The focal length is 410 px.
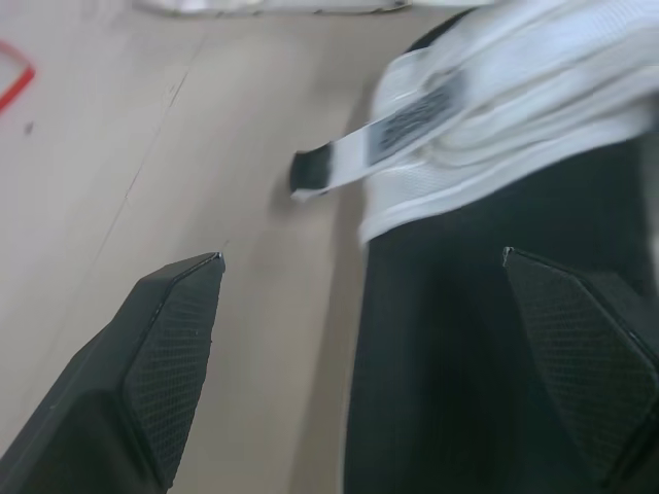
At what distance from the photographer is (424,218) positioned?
14.5 cm

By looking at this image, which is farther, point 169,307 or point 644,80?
point 644,80

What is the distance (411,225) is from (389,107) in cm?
4.6

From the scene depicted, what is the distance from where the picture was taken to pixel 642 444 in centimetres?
6.0

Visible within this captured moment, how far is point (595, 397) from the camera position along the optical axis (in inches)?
2.70

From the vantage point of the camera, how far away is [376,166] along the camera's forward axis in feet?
0.506

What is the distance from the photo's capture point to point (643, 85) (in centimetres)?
11.3

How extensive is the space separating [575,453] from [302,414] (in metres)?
0.083

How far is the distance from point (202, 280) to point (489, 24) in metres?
0.127

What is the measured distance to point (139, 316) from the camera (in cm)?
6.6

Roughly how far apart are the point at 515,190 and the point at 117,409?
0.126 m

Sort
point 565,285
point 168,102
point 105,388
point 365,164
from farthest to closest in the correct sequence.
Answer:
point 168,102, point 365,164, point 565,285, point 105,388

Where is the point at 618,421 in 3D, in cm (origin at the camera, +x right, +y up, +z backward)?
(4.5, -2.9, -6.3)

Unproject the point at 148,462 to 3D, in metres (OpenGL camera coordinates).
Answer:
(-0.028, -0.034, -0.062)

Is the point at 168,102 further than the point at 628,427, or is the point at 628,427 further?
the point at 168,102

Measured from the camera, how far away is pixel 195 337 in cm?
8.1

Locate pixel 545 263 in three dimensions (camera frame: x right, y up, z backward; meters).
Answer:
(0.046, -0.005, -0.086)

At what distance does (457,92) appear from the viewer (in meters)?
0.137

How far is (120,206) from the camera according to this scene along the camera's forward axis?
0.225 m

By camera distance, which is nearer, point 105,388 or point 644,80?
point 105,388

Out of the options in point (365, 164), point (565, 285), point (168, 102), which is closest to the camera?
point (565, 285)

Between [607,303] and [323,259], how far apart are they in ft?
0.396
